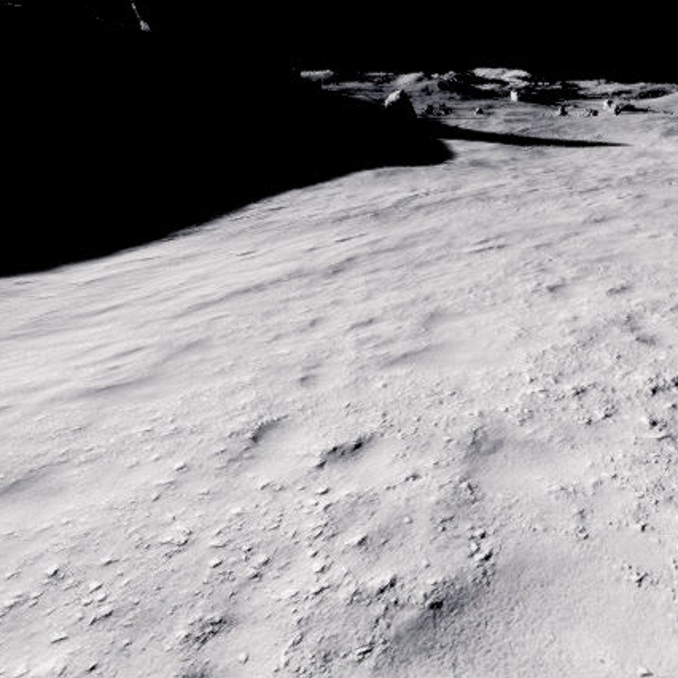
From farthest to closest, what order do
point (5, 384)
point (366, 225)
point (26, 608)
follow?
point (366, 225) → point (5, 384) → point (26, 608)

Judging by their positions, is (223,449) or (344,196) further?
(344,196)

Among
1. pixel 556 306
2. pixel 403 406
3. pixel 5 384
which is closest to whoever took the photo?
pixel 403 406

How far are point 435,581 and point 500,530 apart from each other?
60 centimetres

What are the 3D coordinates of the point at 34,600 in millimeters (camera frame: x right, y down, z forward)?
(-1892, 1639, 3366)

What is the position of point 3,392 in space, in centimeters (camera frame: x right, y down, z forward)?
(-492, 78, 798)

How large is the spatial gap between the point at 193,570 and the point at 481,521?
192cm

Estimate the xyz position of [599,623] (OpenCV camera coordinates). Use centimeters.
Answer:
(133, 144, 250)

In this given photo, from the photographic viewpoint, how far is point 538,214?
1591 centimetres

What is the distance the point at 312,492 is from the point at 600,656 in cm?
226

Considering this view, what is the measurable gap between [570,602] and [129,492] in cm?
350

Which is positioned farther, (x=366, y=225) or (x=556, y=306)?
(x=366, y=225)

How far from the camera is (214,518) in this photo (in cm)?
394

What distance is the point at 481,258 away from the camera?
458 inches

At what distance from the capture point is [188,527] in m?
3.87

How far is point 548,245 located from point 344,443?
9.16 m

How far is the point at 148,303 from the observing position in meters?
13.2

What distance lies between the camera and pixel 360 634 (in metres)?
2.70

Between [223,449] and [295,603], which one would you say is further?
[223,449]

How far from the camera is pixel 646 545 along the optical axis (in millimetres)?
2911

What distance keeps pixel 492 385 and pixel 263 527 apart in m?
2.83

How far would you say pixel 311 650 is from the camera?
266 centimetres

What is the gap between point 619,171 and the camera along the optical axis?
1042 inches
